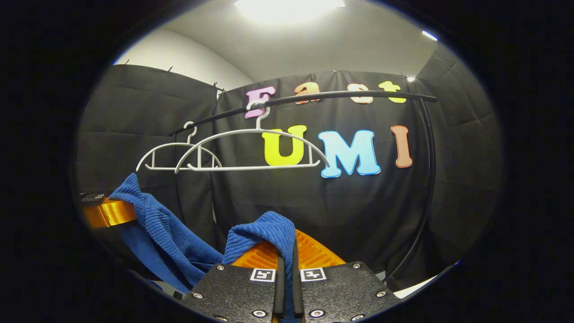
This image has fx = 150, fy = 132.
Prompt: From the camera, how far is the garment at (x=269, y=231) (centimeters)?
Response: Close to 10.9 cm.

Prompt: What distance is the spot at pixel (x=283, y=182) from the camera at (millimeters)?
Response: 830 mm.

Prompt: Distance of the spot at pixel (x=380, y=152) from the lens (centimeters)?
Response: Roughly 69.6 cm.

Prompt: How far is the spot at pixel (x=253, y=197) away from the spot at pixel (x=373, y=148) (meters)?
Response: Close to 0.800 m.

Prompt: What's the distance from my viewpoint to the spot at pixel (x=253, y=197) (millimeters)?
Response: About 872 mm from the camera.

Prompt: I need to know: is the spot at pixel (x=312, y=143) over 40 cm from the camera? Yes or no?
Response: yes

